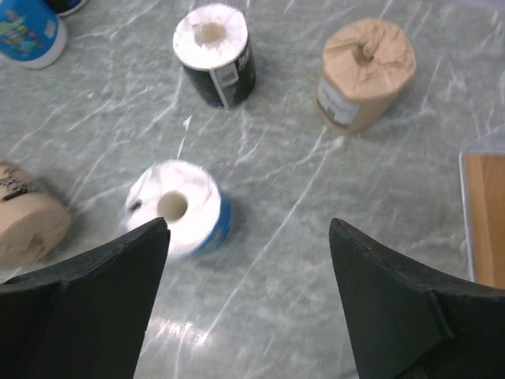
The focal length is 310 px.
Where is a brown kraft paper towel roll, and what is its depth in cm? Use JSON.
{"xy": [368, 57], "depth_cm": 36.6}
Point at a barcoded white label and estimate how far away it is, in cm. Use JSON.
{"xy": [341, 110], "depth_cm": 39.4}
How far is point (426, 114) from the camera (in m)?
0.46
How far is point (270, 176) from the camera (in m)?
0.45
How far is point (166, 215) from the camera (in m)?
0.35
